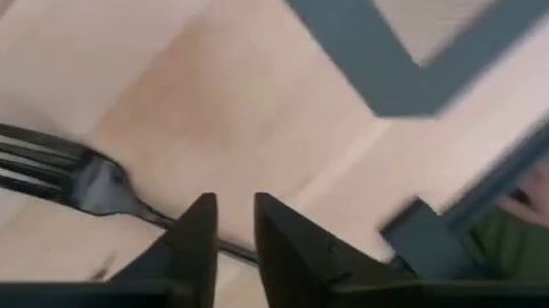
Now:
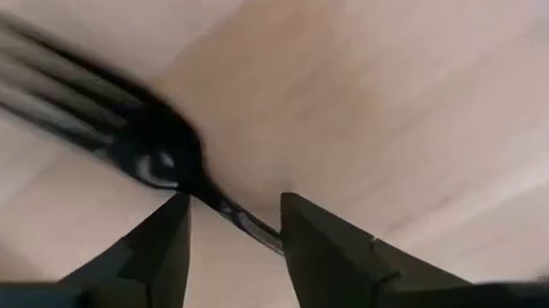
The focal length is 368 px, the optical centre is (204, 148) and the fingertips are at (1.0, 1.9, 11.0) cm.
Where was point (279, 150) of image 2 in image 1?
[184, 167]
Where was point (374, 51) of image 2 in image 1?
[237, 85]
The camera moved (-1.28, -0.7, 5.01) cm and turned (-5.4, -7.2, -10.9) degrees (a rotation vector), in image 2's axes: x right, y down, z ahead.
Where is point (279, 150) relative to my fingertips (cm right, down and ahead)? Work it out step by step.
Same point in image 1: (184, 167)
Lens distortion: small
Corrected for the turn = (184, 167) rotated by (5.4, 7.2, 10.9) degrees = (230, 133)
Shift in x = 230 − 279 = -49 px
Pixels from centre = 230 − 204 = 26 px
Depth = (focal length × move right − pixels from centre × move ahead) ÷ shift = (368 × (-1.28) − 26 × 5.01) ÷ (-49) = (-471.04 − 130.26) ÷ (-49) = -601.3 ÷ (-49) = 12.3 cm
Right of the camera = (x − centre x) × depth ÷ focal length = (279 − 204) × 12.3 ÷ 368 = 2.5 cm
Down from the camera = (y − centre y) × depth ÷ focal length = (150 − 148) × 12.3 ÷ 368 = 0.1 cm
From the fingertips = (right, down, depth) − fingertips = (2.5, 0.1, 12.3) − (1.0, 1.9, 11.0) = (1.5, -1.8, 1.3) cm
If I closed now, would that point be between the fingertips? no
